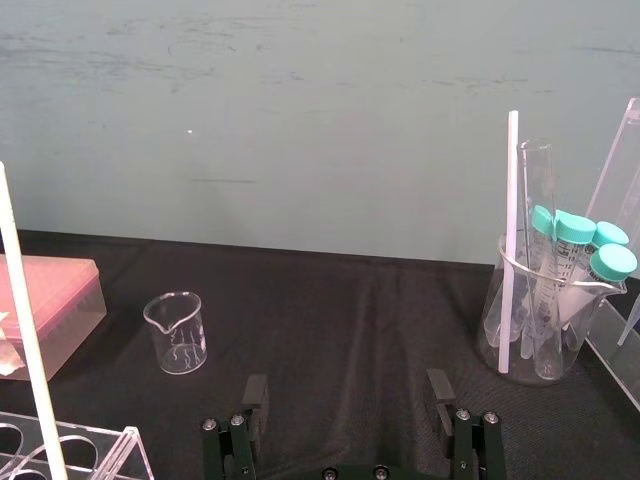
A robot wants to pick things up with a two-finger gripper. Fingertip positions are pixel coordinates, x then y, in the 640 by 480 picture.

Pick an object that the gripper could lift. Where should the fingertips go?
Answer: [[135, 349], [220, 327]]

